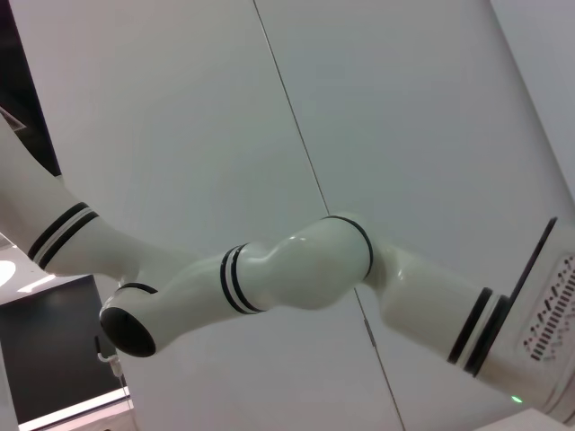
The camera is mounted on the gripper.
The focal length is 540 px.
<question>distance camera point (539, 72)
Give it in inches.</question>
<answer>35.7</answer>
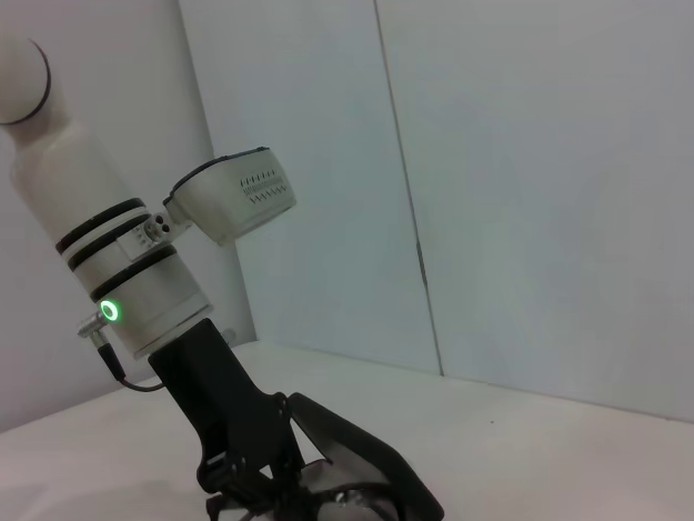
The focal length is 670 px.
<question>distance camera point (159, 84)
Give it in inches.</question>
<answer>40.7</answer>
